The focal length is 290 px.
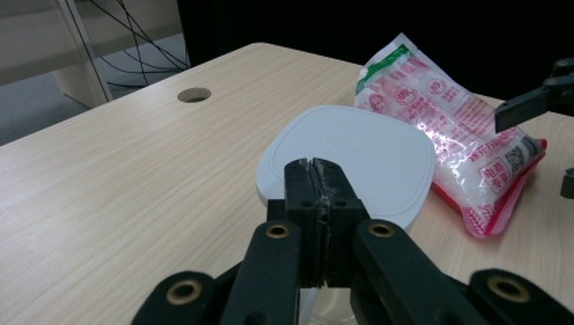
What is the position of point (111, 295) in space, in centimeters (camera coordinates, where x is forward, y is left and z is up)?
(20.2, 12.1, -9.3)

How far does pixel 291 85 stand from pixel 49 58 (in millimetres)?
1357

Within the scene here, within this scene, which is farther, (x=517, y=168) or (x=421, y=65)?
(x=421, y=65)

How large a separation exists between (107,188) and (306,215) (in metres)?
0.273

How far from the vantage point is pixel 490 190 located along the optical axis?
0.239 m

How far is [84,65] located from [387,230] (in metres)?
1.700

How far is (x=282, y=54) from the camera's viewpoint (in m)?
0.587

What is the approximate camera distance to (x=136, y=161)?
315mm

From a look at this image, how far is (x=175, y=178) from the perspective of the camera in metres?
0.296

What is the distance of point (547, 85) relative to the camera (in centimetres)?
22.1

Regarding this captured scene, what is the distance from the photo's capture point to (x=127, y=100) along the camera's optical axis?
426mm

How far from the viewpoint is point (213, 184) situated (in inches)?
11.29

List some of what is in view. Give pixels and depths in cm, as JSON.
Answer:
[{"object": "white rounded-square lid", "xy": [352, 159], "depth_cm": 11.7}]

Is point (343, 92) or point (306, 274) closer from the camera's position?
point (306, 274)

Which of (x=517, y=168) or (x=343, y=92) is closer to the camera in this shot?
(x=517, y=168)

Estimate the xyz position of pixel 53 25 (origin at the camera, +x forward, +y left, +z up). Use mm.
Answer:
(1224, 977, 576)

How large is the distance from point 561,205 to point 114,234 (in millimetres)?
399

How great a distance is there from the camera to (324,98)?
43.3cm
